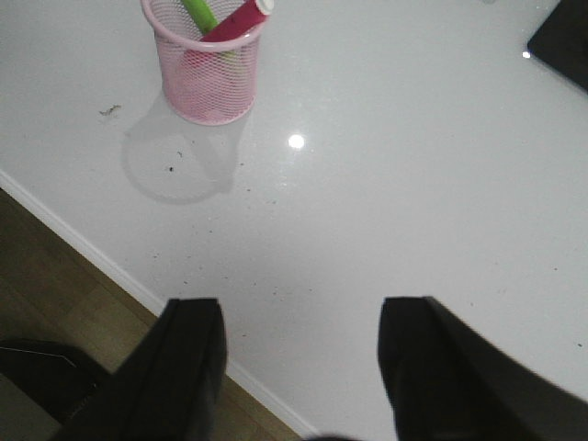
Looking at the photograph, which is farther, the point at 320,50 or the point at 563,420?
the point at 320,50

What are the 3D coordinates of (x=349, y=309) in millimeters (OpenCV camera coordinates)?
(45, 76, 345)

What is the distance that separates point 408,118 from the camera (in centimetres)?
42.4

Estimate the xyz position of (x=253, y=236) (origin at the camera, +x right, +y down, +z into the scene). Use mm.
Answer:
(-30, 21, 357)

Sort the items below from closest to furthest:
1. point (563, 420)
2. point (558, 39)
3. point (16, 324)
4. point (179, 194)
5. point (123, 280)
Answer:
point (563, 420) → point (123, 280) → point (179, 194) → point (558, 39) → point (16, 324)

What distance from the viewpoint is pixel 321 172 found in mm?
388

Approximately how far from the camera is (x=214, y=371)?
0.101 meters

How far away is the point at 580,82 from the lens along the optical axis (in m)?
0.473

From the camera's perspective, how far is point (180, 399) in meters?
0.080

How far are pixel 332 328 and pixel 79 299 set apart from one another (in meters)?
0.844

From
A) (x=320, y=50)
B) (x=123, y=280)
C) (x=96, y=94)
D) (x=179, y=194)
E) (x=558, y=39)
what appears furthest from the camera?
(x=558, y=39)

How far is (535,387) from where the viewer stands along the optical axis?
0.252ft

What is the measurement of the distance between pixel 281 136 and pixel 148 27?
16.4cm

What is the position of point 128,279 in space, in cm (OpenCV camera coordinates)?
(-11.8, 5.1, 33.0)

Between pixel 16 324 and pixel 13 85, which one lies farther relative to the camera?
pixel 16 324

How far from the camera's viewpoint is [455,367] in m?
0.089

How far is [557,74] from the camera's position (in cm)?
47.5

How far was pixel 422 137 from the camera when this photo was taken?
0.418 meters

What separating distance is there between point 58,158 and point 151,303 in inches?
5.49

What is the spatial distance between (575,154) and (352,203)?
23.2cm

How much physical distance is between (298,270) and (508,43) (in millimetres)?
342

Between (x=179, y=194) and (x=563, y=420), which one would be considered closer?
(x=563, y=420)

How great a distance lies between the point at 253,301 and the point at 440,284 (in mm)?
150
